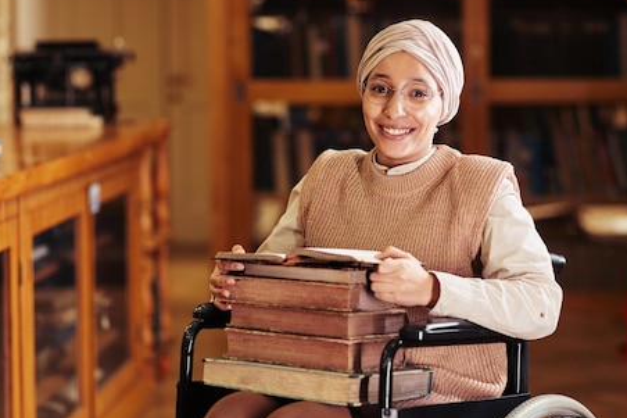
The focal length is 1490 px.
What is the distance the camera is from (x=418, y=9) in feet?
20.1

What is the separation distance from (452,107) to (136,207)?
7.22 feet

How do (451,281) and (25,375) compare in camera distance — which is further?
(25,375)

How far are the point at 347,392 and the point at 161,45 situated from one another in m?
6.13

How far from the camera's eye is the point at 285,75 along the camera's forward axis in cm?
606

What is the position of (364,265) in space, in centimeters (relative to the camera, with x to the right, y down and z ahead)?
(8, 8, 220)

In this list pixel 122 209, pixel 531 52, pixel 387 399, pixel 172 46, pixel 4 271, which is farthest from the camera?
pixel 172 46

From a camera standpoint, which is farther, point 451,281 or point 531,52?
point 531,52

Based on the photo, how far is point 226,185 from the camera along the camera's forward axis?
6076mm

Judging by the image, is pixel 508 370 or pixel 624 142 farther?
pixel 624 142

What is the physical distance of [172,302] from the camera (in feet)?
21.2

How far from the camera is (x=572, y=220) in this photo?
20.4 ft

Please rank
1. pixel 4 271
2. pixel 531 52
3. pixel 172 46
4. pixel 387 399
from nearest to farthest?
pixel 387 399
pixel 4 271
pixel 531 52
pixel 172 46

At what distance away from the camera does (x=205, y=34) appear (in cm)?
808

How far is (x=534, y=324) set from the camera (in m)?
2.31

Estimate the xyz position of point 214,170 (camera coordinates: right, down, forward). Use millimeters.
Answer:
(-405, -159, 6073)

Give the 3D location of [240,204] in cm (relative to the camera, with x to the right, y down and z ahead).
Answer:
(-30, -2, 609)

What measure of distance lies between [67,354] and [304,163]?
2.51 m

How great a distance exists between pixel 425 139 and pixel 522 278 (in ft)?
1.00

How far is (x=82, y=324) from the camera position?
380 cm

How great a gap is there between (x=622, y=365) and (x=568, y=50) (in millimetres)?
1523

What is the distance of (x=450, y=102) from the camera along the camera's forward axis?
247 cm

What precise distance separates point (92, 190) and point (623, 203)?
2.93 meters
